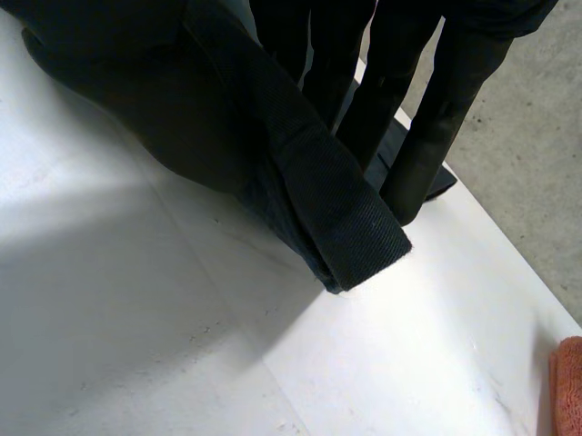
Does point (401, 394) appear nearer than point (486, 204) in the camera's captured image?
Yes

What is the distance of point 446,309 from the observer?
28.2cm

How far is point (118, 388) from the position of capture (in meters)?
0.112

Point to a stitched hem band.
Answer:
(350, 218)

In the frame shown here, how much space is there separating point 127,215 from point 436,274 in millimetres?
257

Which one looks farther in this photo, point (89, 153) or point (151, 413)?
point (89, 153)

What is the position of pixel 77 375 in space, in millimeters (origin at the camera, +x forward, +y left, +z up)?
(107, 63, -49)

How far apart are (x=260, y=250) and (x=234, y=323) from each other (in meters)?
0.046

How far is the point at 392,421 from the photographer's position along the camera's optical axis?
0.177 metres

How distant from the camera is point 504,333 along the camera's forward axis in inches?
12.91

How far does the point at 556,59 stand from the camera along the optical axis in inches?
19.38

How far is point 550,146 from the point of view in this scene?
51.7 cm

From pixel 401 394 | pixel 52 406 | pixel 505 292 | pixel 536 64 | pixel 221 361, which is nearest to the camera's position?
pixel 52 406

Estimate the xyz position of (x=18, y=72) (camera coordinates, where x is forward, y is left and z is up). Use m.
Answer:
(0.157, 0.119, 0.063)

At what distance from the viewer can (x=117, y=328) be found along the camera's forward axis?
0.401ft

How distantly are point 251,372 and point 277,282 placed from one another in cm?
4.9

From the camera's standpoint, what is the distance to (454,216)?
44.0 centimetres

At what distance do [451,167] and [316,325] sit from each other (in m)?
0.509
